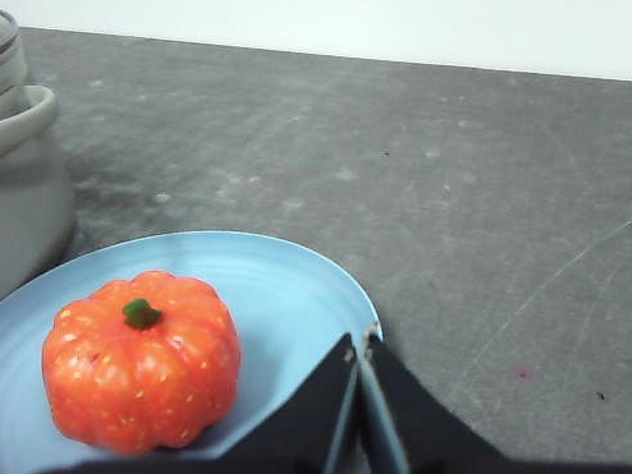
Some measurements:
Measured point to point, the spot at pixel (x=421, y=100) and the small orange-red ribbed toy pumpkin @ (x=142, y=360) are 18.9 in apart.
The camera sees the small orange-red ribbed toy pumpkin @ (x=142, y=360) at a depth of 9.0 in.
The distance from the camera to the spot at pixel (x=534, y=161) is 19.2 in.
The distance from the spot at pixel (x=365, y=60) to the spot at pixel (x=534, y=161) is 13.4 in.
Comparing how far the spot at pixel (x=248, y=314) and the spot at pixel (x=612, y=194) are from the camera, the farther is the spot at pixel (x=612, y=194).
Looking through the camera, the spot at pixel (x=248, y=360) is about 11.8 in away.
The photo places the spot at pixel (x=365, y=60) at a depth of 29.8 in.
